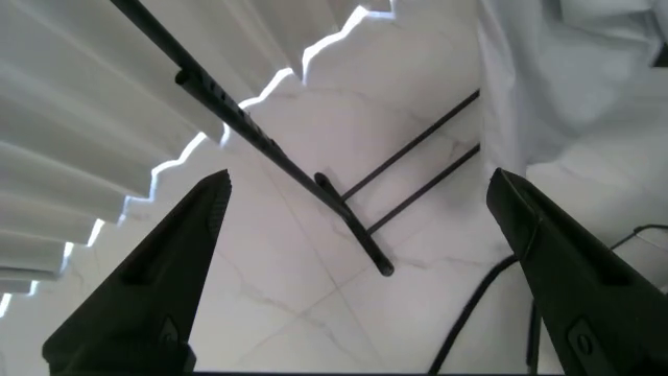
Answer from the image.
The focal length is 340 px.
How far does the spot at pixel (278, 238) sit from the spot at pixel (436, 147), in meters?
My estimate is 0.594 m.
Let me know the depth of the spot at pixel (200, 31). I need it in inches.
Around 41.6 in.
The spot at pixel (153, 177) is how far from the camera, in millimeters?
1390 mm or so.
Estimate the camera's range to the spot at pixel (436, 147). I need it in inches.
The depth is 42.0 in.
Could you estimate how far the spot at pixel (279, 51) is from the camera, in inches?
Roughly 49.1 in from the viewpoint.
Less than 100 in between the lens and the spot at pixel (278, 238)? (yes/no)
Yes
